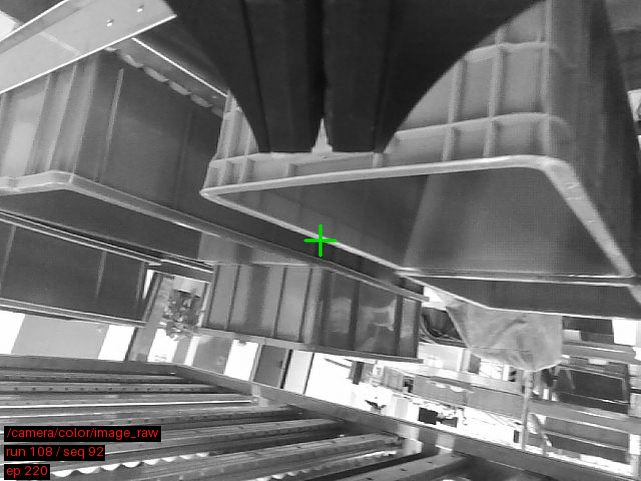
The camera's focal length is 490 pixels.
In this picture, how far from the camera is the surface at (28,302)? 0.954 m.
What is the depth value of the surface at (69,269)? 1.020 m.
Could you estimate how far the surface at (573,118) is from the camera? 0.315 m.
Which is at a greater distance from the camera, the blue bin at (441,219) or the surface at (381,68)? The blue bin at (441,219).
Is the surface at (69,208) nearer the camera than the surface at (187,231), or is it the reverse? The surface at (69,208).
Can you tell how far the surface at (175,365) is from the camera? 1.598 m.
